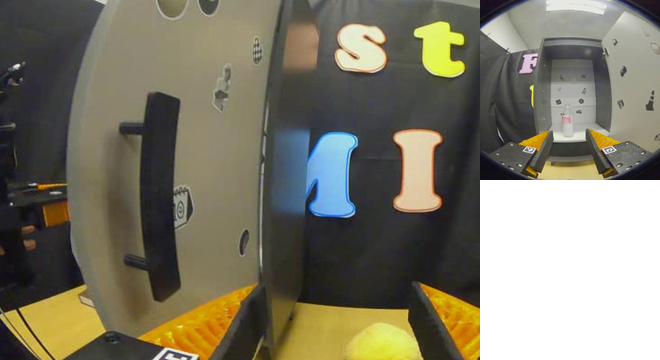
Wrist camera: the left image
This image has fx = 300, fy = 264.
Q: Estimate, in the real 3D scene, the distance from point 477,136 to point 332,14. Tell me briefly.
A: roughly 80.8 centimeters
Q: Estimate, in the real 3D scene, the distance from point 349,2 to point 405,28. Tell me briefly.
A: roughly 28.7 centimeters
Q: Estimate, in the real 3D scene, the distance from point 346,106 to point 345,264. Tell me briefly.
A: roughly 61.2 centimeters
Q: Check: point 405,28 nearer than 200 centimeters to camera?
A: yes
Q: is point 346,106 further away than 50 centimeters from cam
A: yes
Q: Work out how far point 345,264 is from the camera's viewpoint. Tell me briefly.
A: Around 86.6 centimeters.
Q: Which is nearer to us in this shot, point 477,136 or point 349,2? Tell me briefly.
A: Point 477,136, I think.
Q: how far away is point 332,14 from the camera in this shot
Tell me briefly.
A: Around 97.7 centimeters.
